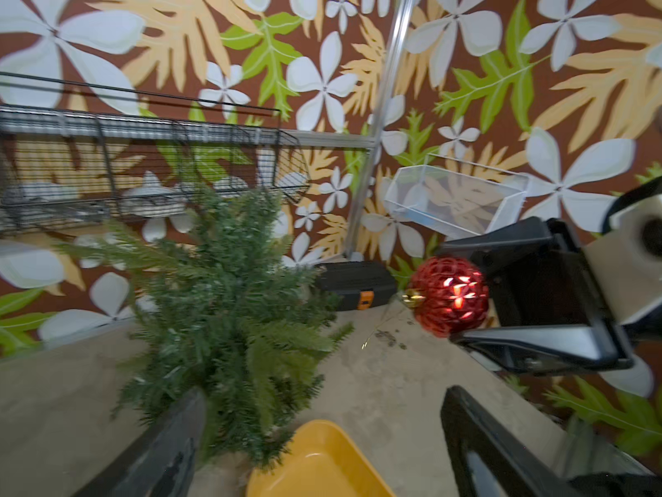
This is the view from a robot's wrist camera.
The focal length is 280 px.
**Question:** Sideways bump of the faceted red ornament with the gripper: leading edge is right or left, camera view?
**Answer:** right

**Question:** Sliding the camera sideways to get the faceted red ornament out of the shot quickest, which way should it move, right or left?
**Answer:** left

